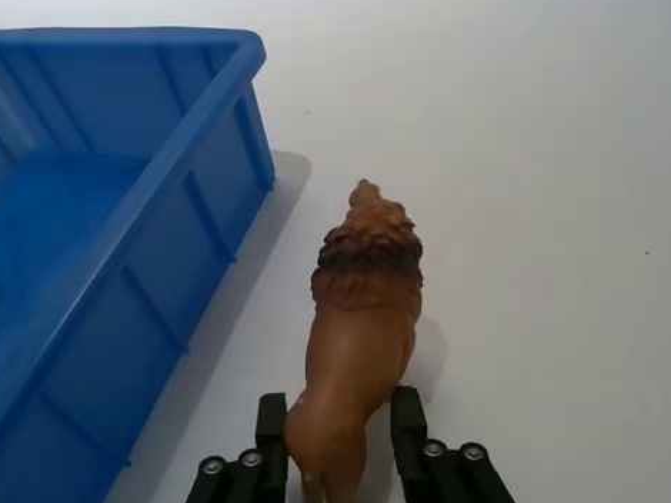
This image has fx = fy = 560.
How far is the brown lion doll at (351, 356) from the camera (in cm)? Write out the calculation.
True size ≈ 3.0 cm
Endpoints: (307, 348), (407, 366)
Size in pixels = √((407 - 307)² + (366 - 348)²) = 102 px
Distance from the camera = focal length × true size / size in pixels = 560 × 3.0 / 102 = 16.5 cm
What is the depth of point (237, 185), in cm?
24.7
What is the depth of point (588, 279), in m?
0.22
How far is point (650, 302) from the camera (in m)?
0.21
